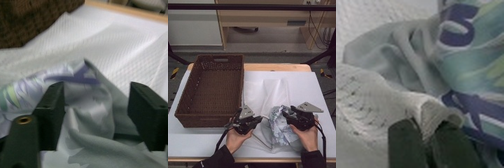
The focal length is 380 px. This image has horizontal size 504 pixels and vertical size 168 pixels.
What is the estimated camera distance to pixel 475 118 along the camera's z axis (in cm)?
12.5

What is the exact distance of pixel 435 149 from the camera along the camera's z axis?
0.09 metres

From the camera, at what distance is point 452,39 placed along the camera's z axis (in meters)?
0.14

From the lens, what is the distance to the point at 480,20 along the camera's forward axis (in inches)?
5.35

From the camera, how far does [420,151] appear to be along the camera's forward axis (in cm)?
8.8

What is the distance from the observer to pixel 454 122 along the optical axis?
11.3cm

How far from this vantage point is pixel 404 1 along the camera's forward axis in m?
0.32

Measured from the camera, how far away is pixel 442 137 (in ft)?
0.31
